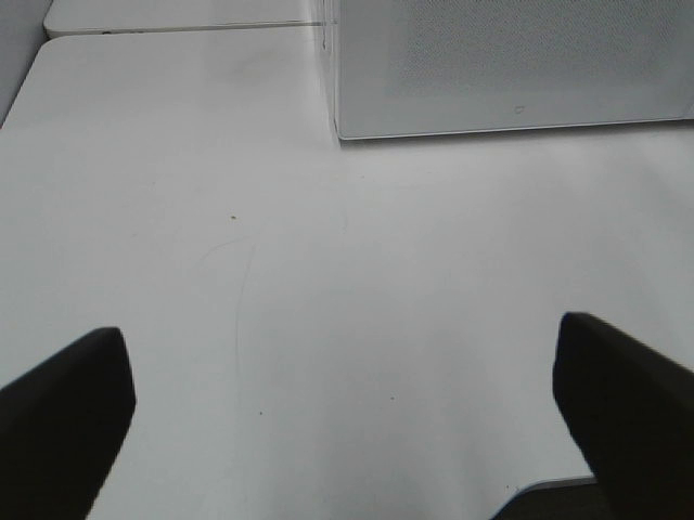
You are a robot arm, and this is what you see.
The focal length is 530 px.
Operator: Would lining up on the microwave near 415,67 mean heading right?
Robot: yes
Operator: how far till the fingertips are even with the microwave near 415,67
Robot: Counting only the direction the gripper points, the microwave near 415,67 is ahead of the jaw tips by 39.6 cm.
